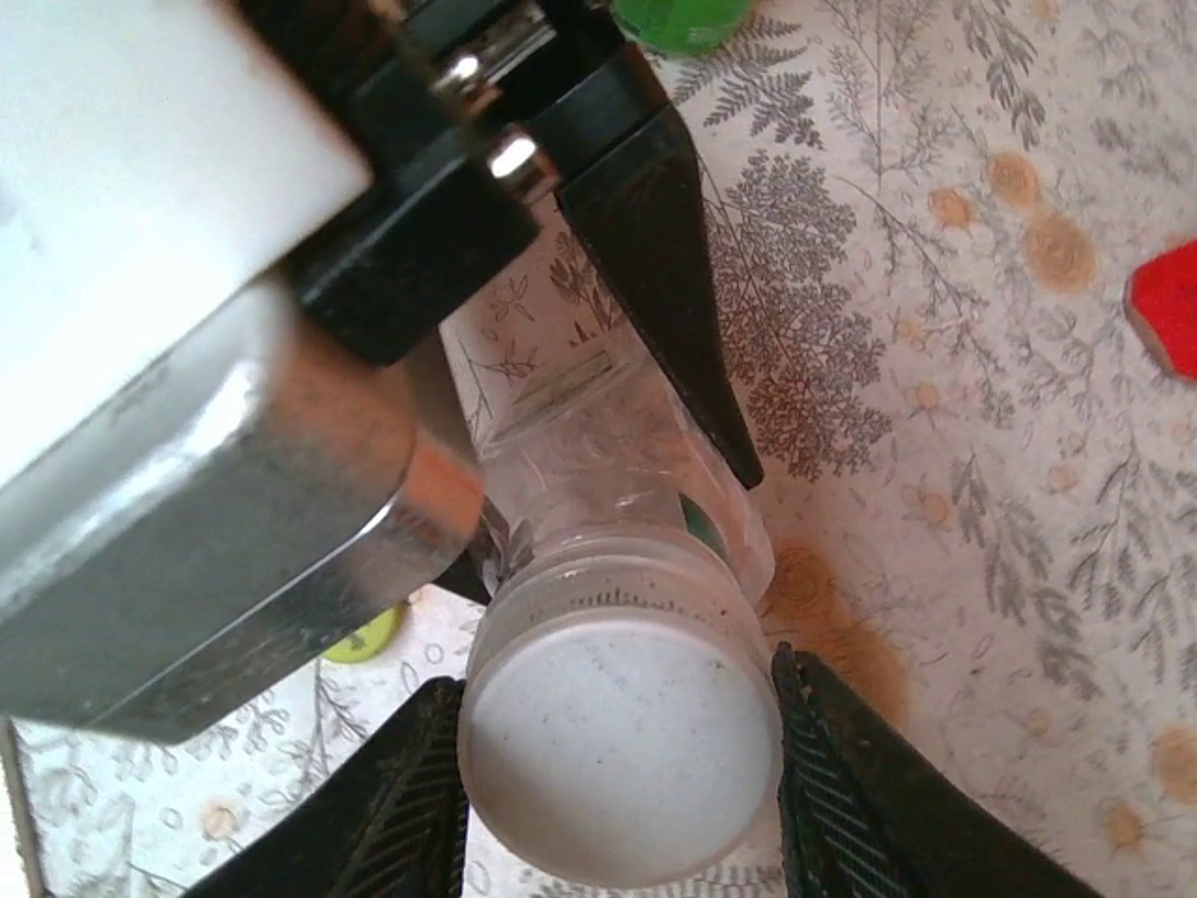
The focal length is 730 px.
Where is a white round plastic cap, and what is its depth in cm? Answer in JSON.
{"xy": [621, 730], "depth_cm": 8.2}
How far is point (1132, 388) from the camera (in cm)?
31.9
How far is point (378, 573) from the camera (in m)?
0.057
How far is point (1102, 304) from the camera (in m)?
0.327
